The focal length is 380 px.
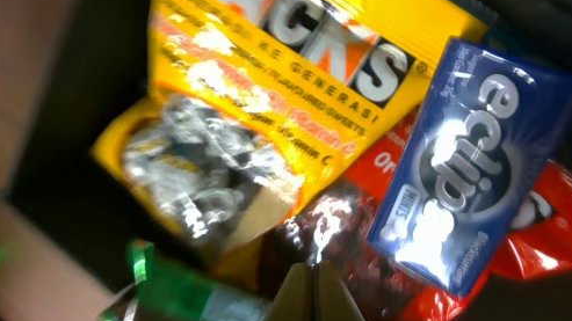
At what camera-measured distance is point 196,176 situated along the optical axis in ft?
0.532

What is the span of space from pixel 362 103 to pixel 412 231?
0.046m

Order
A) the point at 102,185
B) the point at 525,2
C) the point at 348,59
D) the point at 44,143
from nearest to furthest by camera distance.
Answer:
the point at 525,2 → the point at 348,59 → the point at 44,143 → the point at 102,185

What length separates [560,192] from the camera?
0.121 metres

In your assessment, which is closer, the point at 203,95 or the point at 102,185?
the point at 203,95

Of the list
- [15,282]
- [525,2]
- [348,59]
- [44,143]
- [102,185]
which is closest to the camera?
[525,2]

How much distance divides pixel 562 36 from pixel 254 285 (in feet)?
0.513

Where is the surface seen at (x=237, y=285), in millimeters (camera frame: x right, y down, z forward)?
(-22, 58, 176)

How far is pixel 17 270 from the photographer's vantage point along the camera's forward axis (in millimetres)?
316

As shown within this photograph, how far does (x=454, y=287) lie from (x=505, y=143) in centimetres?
5.1

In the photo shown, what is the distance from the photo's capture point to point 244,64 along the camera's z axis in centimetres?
13.2

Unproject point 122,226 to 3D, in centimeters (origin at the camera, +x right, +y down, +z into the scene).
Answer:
(-7.9, 3.2, 18.7)

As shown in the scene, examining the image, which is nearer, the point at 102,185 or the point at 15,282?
the point at 102,185

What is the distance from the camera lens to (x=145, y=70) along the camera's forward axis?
0.184 m

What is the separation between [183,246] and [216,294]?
35 millimetres

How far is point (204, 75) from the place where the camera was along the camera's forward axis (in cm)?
13.9

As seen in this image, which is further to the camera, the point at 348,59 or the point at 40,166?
the point at 40,166

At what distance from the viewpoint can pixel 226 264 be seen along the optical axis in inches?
6.69

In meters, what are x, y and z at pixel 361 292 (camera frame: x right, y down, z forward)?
(0.034, 0.059, 0.167)

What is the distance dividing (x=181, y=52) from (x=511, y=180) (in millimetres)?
117

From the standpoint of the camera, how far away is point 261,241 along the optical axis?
0.173 meters

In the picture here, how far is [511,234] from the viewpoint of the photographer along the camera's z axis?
136mm

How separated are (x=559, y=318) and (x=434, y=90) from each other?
0.275ft
